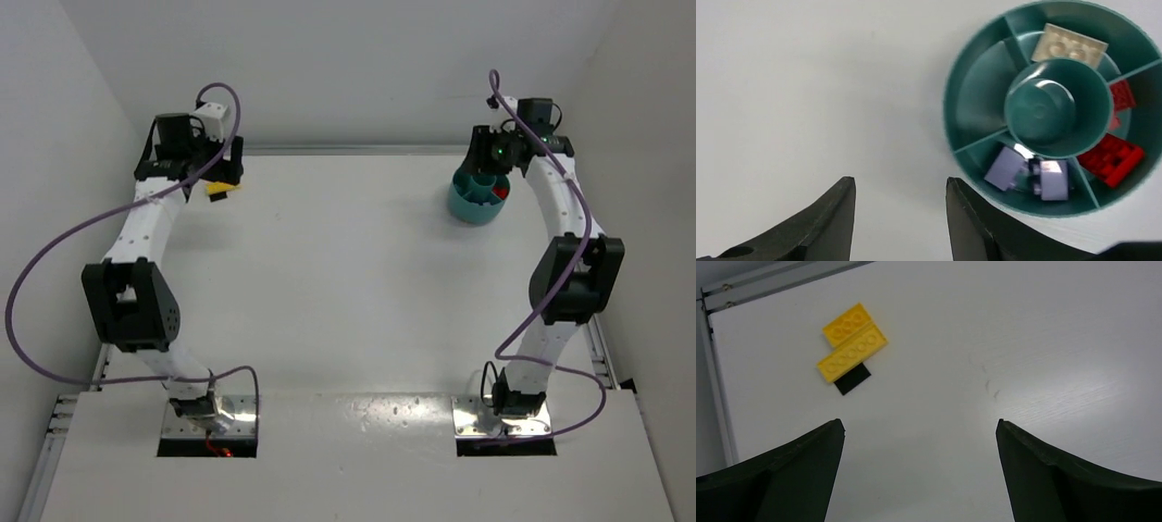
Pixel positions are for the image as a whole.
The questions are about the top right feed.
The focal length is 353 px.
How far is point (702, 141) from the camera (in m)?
0.419
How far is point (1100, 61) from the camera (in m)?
0.268
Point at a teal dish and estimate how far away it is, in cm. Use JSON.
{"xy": [948, 107], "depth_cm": 27.3}
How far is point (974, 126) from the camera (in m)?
0.319
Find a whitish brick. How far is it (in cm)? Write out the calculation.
Pixel: (1072, 45)
Opposite edges: (1039, 41), (1100, 61)
Apparent size = sqrt((1100 - 1039)**2 + (61 - 41)**2) = 64 px
True size ~ 4.9 cm
Depth = focal length * true size / apparent size = 353 * 4.9 / 64 = 27.0 cm
